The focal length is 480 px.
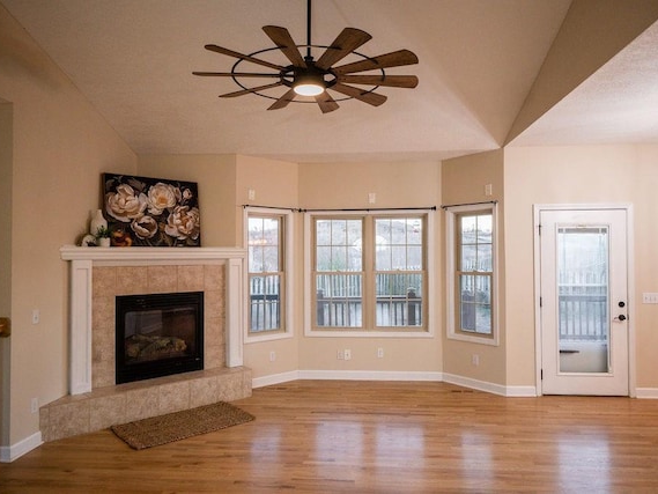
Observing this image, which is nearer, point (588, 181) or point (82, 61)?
point (82, 61)

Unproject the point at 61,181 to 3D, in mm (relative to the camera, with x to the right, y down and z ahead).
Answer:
(-2399, -592, 4363)

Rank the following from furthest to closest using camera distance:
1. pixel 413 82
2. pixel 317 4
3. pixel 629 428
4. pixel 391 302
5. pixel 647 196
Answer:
pixel 391 302 > pixel 647 196 > pixel 629 428 > pixel 317 4 > pixel 413 82

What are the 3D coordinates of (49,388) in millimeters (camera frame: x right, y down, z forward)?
(-2423, 1222, 4207)

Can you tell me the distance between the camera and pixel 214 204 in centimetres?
562

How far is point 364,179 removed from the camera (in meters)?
6.06

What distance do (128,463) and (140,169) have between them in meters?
3.31

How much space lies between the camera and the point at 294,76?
277cm

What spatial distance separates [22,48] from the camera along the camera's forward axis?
12.8ft

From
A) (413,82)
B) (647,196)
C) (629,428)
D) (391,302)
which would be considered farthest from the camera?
(391,302)

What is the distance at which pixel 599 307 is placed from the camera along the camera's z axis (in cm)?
523

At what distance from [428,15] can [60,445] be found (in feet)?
15.0

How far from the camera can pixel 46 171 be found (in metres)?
4.16

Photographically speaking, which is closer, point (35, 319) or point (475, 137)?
point (35, 319)

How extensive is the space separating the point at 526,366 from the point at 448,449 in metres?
1.90

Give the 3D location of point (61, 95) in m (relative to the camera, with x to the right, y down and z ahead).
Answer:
(-2.41, -1.37, 4.39)

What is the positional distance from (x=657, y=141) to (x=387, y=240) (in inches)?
123

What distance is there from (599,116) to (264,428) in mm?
4070

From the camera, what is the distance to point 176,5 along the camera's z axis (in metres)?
3.70

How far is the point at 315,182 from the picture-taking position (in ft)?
20.1

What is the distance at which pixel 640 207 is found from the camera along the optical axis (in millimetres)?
5147

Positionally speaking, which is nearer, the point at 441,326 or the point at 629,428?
the point at 629,428

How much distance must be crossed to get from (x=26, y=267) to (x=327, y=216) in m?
3.40
